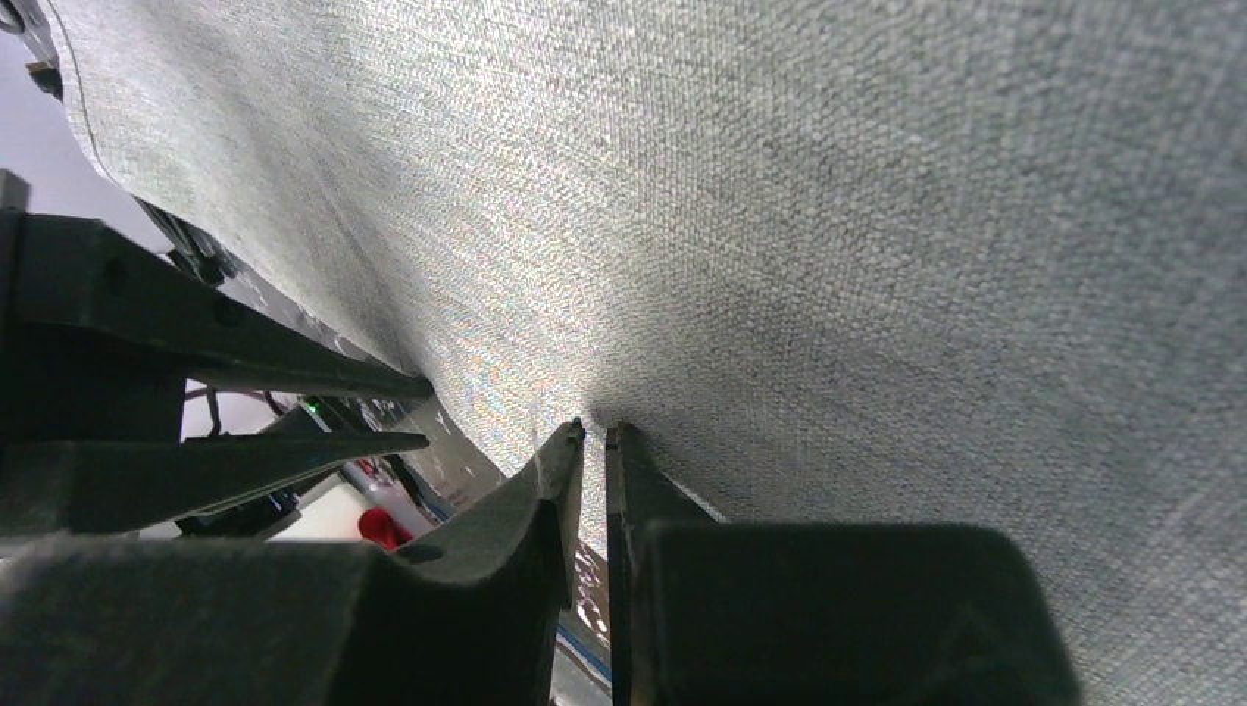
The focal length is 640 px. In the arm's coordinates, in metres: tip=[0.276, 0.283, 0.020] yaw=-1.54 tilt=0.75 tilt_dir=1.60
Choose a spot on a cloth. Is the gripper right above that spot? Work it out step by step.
Cloth: pixel (828, 236)
Spot straight below the gripper: (614, 414)
Error right in the image ≈ 0.036 m
Error up in the image ≈ 0.071 m
Image right, in the arm's axes = (cos(yaw), sin(yaw)) = (cos(-1.54), sin(-1.54)) = (0.031, -1.000)
Image up, in the arm's axes = (-sin(yaw), cos(yaw)) = (1.000, 0.031)
Move = error right × image right + error up × image up = 0.036 × (0.031, -1.000) + 0.071 × (1.000, 0.031) = (0.072, -0.034) m
New position = tip + move = (0.276, 0.283) + (0.072, -0.034) = (0.348, 0.249) m
Distance to move = √(0.072² + (-0.034)²) = 0.080 m
Lined up (within 0.02 m)? 0.080 ≥ 0.02, so no
